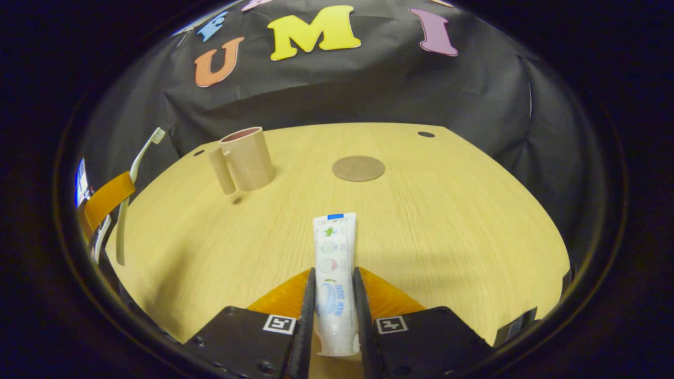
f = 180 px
Operator: Is the desktop located at x=452, y=225 less than 0.085 meters away from where the picture was taken? (Y/N)
Robot: N
Operator: Does the camera see the cup located at x=246, y=159 at a greater distance than the round brown coaster located at x=359, y=168? (Y/N)
Robot: N
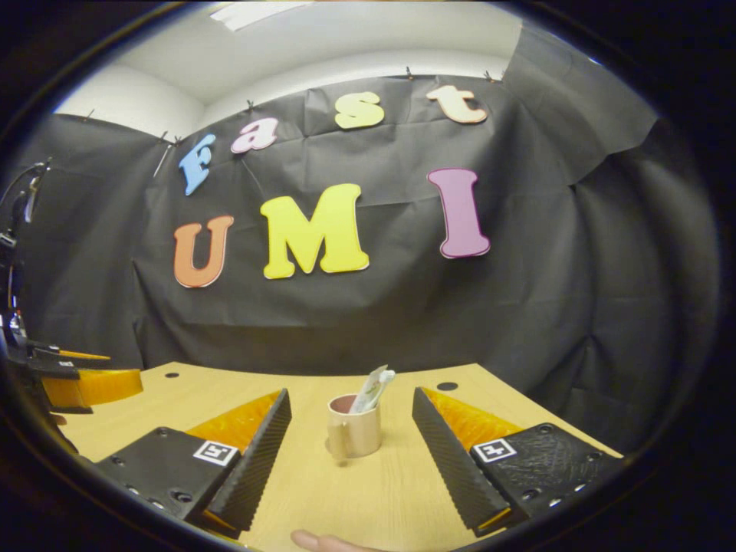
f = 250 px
Operator: Is the cup located at x=353, y=427 less than 0.2 meters away from where the picture was taken? (Y/N)
Robot: N
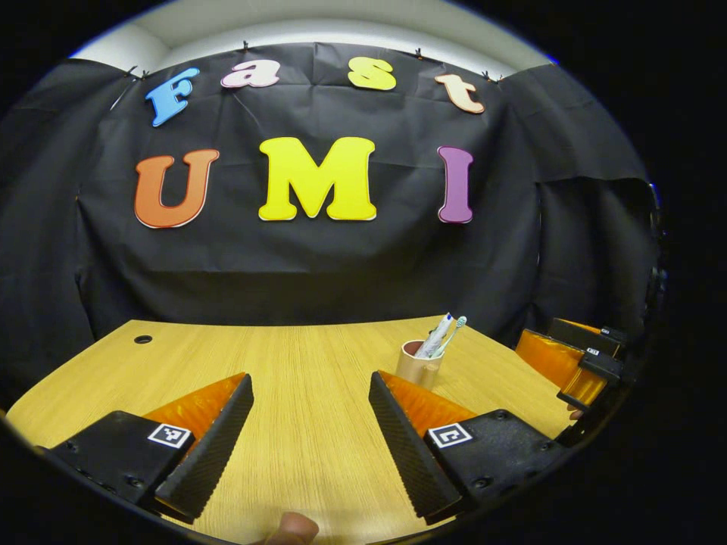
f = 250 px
Operator: Is the spot at x=422, y=218 less than 0.8 meters away from where the picture was taken? (Y/N)
Robot: Y
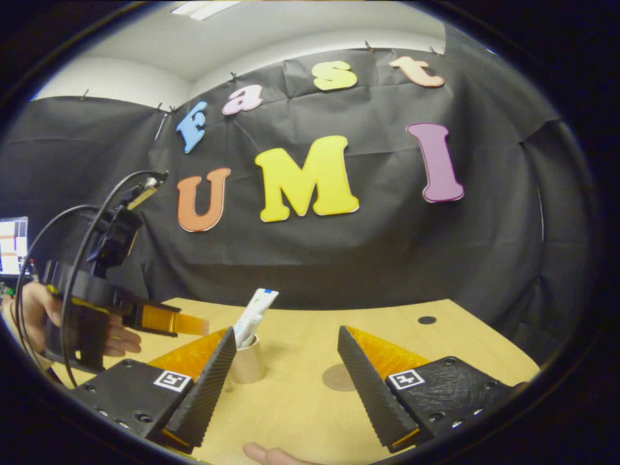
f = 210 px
Operator: Is the cup located at x=248, y=361 less than 0.5 meters away from where the picture was taken? (Y/N)
Robot: Y
